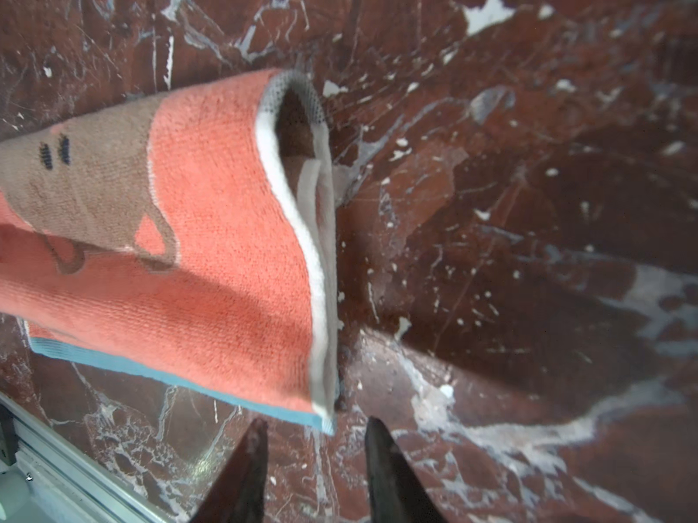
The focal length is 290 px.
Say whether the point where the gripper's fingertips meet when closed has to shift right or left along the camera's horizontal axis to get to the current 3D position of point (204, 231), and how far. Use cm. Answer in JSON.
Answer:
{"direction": "left", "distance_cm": 4.4}

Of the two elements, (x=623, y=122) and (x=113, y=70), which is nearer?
(x=623, y=122)

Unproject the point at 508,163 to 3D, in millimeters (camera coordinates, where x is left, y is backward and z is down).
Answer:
(-49, -100, -29)

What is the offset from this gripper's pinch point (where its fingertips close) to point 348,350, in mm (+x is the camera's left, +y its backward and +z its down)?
(-12, -40, -14)

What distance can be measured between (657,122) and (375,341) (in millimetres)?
104

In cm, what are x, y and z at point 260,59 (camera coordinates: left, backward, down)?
(3.6, -11.3, -7.5)

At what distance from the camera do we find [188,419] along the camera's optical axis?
0.179 meters

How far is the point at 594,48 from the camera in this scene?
0.089 m

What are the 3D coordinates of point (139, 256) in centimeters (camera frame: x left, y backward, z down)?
(10.6, -13.7, -0.3)

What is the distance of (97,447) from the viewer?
228mm

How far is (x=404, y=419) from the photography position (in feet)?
0.435

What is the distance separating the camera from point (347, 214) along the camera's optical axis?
0.118 meters

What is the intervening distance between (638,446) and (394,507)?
9.6cm

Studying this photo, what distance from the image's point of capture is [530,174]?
0.325ft

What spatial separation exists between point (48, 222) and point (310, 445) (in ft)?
0.605

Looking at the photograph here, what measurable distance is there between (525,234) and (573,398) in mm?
57

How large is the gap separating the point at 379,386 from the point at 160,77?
0.543 ft

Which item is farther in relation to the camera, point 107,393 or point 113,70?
point 107,393

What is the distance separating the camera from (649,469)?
11.0cm

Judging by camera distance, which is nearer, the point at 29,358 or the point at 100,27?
the point at 100,27

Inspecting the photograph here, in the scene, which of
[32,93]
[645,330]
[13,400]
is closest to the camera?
[645,330]

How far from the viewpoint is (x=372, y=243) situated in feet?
0.388

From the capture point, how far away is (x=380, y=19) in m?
0.100

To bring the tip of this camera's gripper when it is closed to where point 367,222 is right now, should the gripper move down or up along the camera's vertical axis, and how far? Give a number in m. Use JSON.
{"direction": "up", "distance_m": 0.065}

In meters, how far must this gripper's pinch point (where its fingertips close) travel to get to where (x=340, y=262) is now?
0.060

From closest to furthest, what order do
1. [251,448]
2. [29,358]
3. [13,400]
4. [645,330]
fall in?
1. [251,448]
2. [645,330]
3. [29,358]
4. [13,400]

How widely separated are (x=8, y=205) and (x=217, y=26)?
16.0 cm
